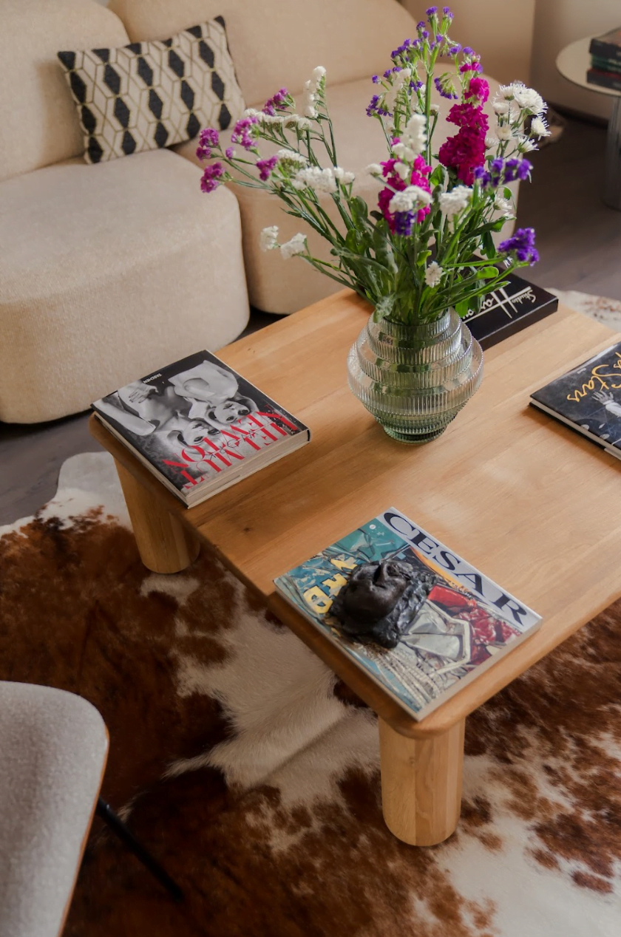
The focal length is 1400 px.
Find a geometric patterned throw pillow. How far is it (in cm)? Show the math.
Position in the image: (154, 91)
Opposite edges: (79, 111), (233, 70)
Span in the image = sqrt((233 - 79)^2 + (111 - 70)^2) = 159 px
Real span ≈ 36.0 cm
Distance = focal length * real span / span in the image = 1400 * 36.0 / 159 = 317.0 cm
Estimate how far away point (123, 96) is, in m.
3.108
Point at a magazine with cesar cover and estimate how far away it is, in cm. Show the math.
Position in the image: (437, 624)
Opposite edges: (307, 560), (503, 654)
Span in the image = sqrt((503 - 307)^2 + (654 - 560)^2) = 217 px
Real span ≈ 30.1 cm
Distance = focal length * real span / span in the image = 1400 * 30.1 / 217 = 194.2 cm
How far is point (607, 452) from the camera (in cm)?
218.4
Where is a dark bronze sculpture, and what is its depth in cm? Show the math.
Position in the image: (382, 601)
Opposite edges: (339, 625), (432, 573)
Span in the image = sqrt((432 - 339)^2 + (625 - 573)^2) = 107 px
Real span ≈ 14.7 cm
Distance = focal length * real span / span in the image = 1400 * 14.7 / 107 = 192.3 cm
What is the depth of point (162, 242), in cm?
285.8
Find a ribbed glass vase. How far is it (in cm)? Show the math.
Position in the image: (415, 374)
Opposite edges: (353, 391), (482, 356)
Span in the image = sqrt((482 - 353)^2 + (391 - 356)^2) = 134 px
Real span ≈ 20.4 cm
Distance = focal length * real span / span in the image = 1400 * 20.4 / 134 = 213.1 cm
